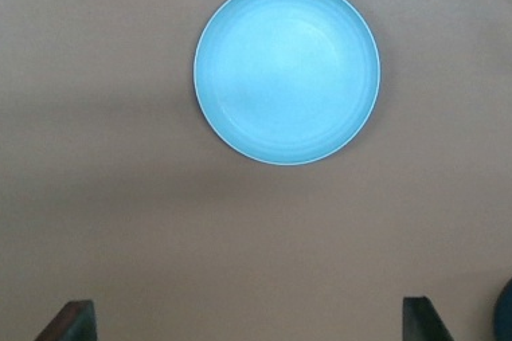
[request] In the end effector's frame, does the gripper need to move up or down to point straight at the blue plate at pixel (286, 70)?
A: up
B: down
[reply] A: up
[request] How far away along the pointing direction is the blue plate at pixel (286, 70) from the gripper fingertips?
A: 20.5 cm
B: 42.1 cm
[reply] B: 42.1 cm
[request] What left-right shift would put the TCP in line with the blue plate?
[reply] 1.6 cm to the right.
